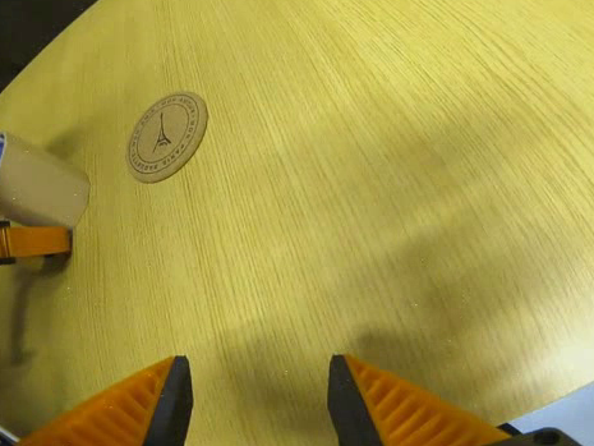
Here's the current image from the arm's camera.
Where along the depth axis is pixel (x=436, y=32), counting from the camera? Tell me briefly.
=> Roughly 25.1 cm from the viewpoint.
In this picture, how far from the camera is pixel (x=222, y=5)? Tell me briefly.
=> Roughly 37.6 cm from the viewpoint.
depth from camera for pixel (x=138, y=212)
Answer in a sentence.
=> It's about 32.2 cm away.
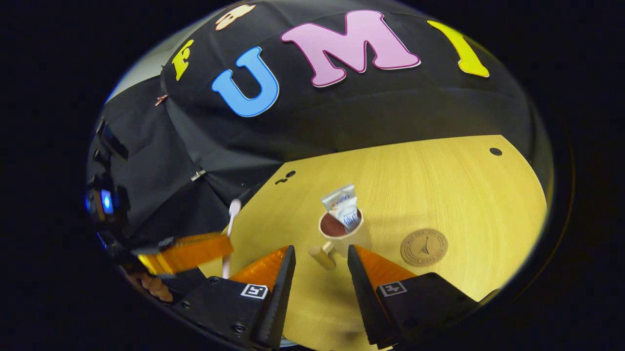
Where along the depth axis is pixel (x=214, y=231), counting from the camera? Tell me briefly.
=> Roughly 86.6 cm from the viewpoint.
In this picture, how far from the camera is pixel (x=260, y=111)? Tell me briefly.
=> Roughly 57.4 cm from the viewpoint.
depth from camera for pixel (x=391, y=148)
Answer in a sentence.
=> It's about 54.2 cm away.
